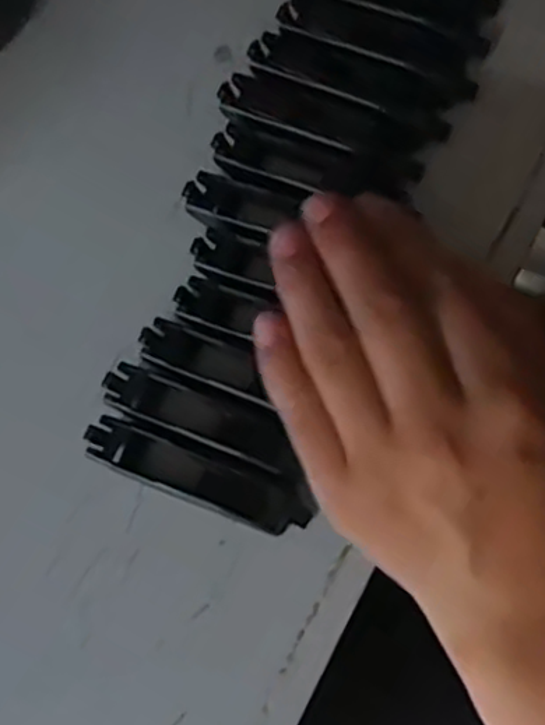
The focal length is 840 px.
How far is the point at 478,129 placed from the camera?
1.016ft

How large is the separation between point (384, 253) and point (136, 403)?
0.320 feet

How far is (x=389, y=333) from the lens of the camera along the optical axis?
9.07 inches

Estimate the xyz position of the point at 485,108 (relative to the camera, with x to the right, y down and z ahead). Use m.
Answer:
(0.081, -0.097, 0.310)

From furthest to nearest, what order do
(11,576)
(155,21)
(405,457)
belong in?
(155,21) → (11,576) → (405,457)

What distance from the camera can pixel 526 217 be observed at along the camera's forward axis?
301 mm

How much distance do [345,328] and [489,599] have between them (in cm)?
9.5

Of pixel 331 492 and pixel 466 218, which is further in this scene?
pixel 466 218

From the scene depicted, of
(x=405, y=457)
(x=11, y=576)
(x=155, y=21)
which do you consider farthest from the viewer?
(x=155, y=21)

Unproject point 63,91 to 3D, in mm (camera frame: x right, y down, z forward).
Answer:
(-78, -103, 320)

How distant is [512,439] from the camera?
224 millimetres

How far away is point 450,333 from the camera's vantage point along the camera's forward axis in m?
0.229

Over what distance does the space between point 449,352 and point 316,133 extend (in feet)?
0.345

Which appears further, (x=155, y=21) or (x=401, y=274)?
(x=155, y=21)

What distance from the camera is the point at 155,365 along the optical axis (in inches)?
11.10

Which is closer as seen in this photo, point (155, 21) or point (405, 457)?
point (405, 457)

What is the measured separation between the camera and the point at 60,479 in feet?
0.932

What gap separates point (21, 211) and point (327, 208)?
0.125m

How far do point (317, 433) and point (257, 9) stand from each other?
17.0 cm

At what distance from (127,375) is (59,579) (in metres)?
0.070

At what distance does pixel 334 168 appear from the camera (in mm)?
289

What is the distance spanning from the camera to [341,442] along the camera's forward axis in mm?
239

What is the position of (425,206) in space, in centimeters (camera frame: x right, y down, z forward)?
(5.6, -5.7, 29.9)
